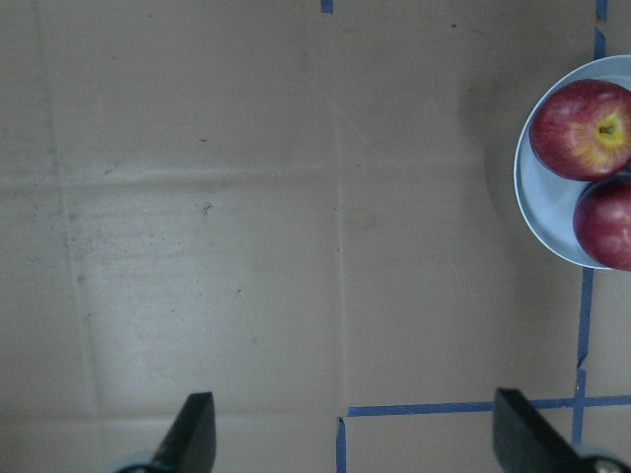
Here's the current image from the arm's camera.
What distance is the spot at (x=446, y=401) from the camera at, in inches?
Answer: 17.6 inches
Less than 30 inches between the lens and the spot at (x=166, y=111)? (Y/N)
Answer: Y
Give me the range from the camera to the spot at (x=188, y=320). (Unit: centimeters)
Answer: 43.3 centimeters
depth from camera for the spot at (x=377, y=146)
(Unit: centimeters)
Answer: 40.8 centimeters
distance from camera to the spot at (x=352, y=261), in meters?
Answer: 0.425 meters
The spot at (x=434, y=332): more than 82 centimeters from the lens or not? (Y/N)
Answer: N
